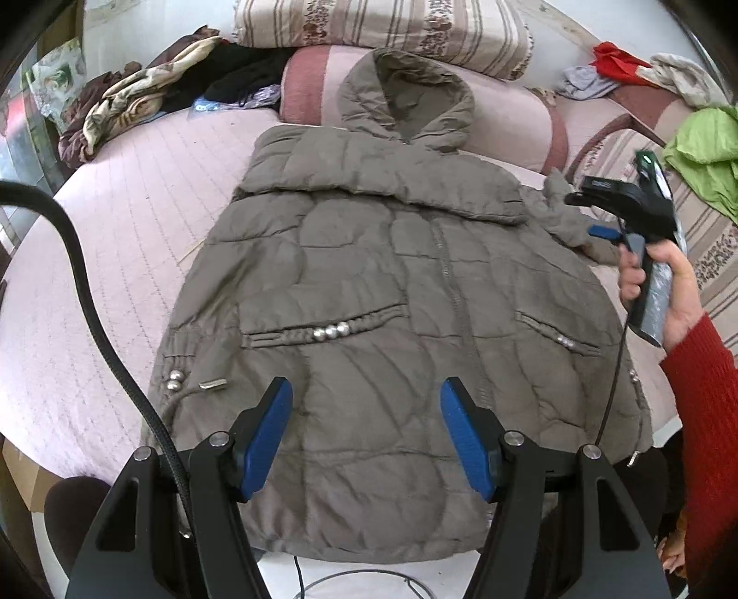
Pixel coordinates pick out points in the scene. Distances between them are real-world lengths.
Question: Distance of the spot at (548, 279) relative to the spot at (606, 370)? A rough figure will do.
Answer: Roughly 14 cm.

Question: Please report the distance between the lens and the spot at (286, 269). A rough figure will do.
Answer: Roughly 25 cm.

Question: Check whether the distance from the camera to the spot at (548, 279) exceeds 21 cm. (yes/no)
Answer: Yes.

